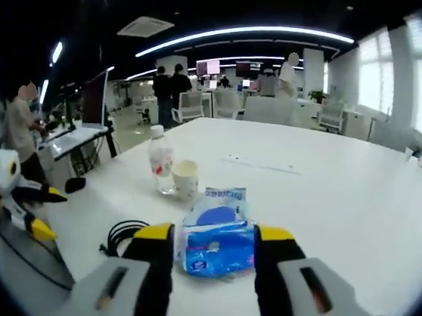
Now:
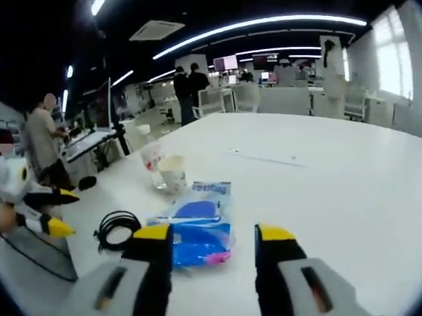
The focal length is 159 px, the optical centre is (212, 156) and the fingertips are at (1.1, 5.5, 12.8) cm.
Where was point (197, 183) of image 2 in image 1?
[209, 189]
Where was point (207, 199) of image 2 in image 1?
[226, 205]
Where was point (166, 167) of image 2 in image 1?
[181, 172]
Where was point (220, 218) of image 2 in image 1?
[246, 222]
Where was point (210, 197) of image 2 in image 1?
[228, 203]
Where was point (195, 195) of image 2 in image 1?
[211, 201]
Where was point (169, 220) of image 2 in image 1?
[195, 228]
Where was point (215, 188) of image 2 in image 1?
[230, 194]
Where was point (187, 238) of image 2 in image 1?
[226, 244]
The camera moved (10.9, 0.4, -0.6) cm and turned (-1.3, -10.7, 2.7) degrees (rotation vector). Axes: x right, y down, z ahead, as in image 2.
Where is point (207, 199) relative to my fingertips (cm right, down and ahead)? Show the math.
Same point in image 1: (226, 205)
Lens distortion: small
Without the rotation = (226, 205) rotated by (1.3, 10.7, -2.7) degrees = (259, 201)
Parallax in x = 259 − 207 = 52 px
Pixels from centre = 259 − 212 = 47 px
Depth = (focal length × move right − pixels from centre × move ahead) / parallax = (159 × 10.9 − 47 × (-0.6)) / 52 = (1733.1 − (-28.2)) / 52 = 1761.3 / 52 = 33.9 cm
Right of the camera ≈ -1.1 cm
Down from the camera ≈ 9.6 cm
From the fingertips = (right, down, depth) − fingertips = (-1.1, 9.6, 33.9) − (1.1, 5.5, 12.8) = (-2.2, 4.1, 21.1) cm
Is that point where the fingertips would close? no
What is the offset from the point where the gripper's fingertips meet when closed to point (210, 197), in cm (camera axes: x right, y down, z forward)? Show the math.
Same point in image 1: (228, 203)
Lens distortion: small
Without the rotation = (228, 203) rotated by (1.3, 10.7, -2.7) degrees = (261, 199)
Parallax in x = 261 − 210 = 51 px
Pixels from centre = 261 − 212 = 49 px
Depth = (focal length × move right − pixels from centre × move ahead) / parallax = (159 × 10.9 − 49 × (-0.6)) / 51 = (1733.1 − (-29.4)) / 51 = 1762.5 / 51 = 34.6 cm
Right of the camera ≈ -0.4 cm
Down from the camera ≈ 9.3 cm
From the fingertips = (right, down, depth) − fingertips = (-0.4, 9.3, 34.6) − (1.1, 5.5, 12.8) = (-1.5, 3.8, 21.8) cm
Is that point where the fingertips would close? no
